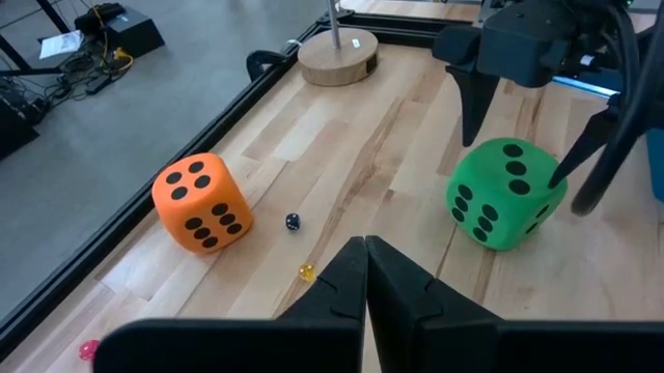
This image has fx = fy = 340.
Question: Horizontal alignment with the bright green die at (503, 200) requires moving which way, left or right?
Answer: right

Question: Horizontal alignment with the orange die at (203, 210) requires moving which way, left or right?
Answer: left

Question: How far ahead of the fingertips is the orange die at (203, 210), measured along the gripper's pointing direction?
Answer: approximately 21.0 cm

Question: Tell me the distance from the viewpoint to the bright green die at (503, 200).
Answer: approximately 28.4 cm

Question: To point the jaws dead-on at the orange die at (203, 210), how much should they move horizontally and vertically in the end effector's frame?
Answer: 14.1 cm left, then 7.8 cm down

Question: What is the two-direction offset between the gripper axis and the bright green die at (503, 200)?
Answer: 13.2 cm right, then 5.0 cm down

